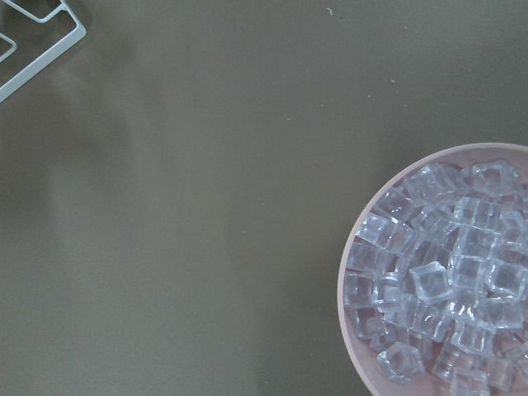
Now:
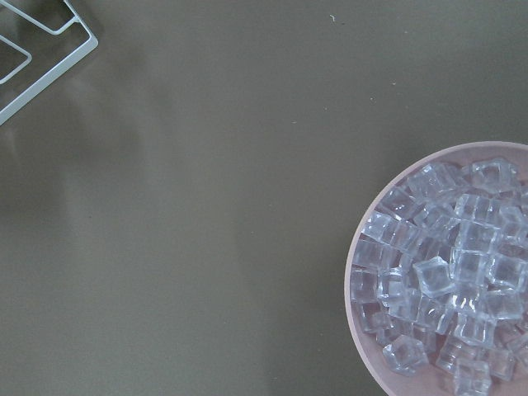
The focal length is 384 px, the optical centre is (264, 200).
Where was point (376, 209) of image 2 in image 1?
[372, 211]
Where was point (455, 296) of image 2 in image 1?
[453, 303]
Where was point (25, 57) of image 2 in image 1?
[10, 45]
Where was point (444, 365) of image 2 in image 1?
[440, 373]
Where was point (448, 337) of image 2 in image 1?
[445, 344]
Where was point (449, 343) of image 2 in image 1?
[446, 351]
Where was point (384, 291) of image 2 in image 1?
[379, 296]
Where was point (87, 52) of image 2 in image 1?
[74, 41]
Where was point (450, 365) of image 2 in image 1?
[446, 374]
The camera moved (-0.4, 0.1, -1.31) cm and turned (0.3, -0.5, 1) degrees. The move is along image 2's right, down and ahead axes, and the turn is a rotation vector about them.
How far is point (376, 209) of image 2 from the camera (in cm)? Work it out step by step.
In image 1: (372, 211)
Lens distortion: small
With the camera's turn undone = (372, 211) rotated by (-0.3, 0.5, -1) degrees = (376, 211)
Parallax in y = 211 - 209 = 2 px, too small to triangulate
Depth ≈ 27.8 cm
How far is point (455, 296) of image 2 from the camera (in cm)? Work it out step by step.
In image 1: (453, 303)
Lens distortion: small
With the camera's turn undone = (453, 303) rotated by (-0.3, 0.5, -1) degrees = (459, 302)
Parallax in y = 302 - 296 = 6 px, too small to triangulate
Depth ≈ 29.1 cm
